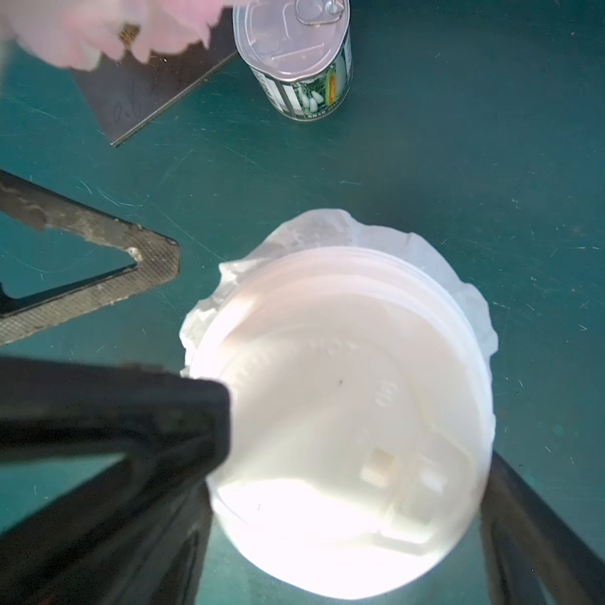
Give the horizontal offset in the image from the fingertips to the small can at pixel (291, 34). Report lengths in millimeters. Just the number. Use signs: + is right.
-31
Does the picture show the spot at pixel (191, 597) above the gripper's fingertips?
no
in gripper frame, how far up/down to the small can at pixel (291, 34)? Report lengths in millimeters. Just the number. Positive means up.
128
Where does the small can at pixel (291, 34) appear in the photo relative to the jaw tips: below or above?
above
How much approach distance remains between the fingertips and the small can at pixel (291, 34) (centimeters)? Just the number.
20.2
